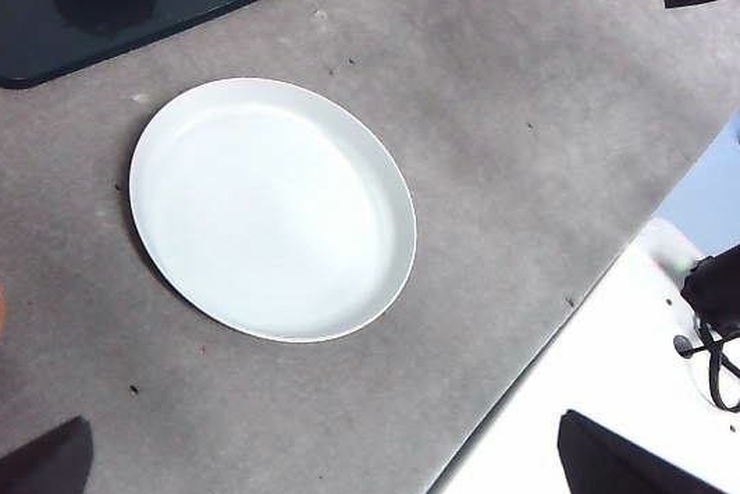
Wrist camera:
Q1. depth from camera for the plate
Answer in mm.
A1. 411 millimetres

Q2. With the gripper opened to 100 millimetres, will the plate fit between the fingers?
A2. No

